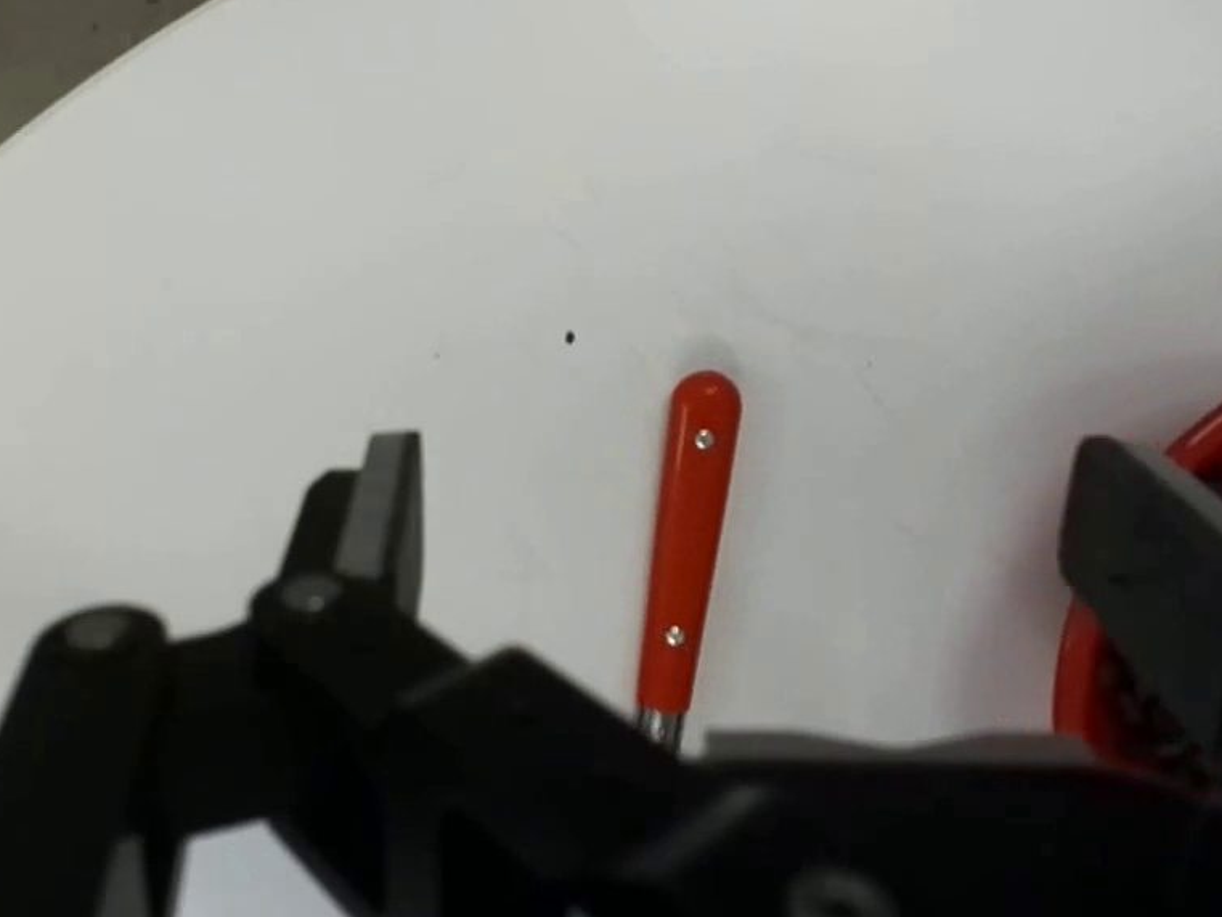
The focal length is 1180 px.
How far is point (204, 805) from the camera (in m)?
0.113
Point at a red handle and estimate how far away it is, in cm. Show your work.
Position in the image: (699, 448)
Edge pixels: (655, 710), (712, 371)
Span in pixels = sqrt((712 - 655)^2 + (710 - 371)^2) = 344 px
Real span ≈ 9.0 cm
Depth = focal length * real span / span in pixels = 1180 * 9.0 / 344 = 30.9 cm
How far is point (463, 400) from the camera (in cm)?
31.4
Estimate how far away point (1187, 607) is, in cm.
13.1
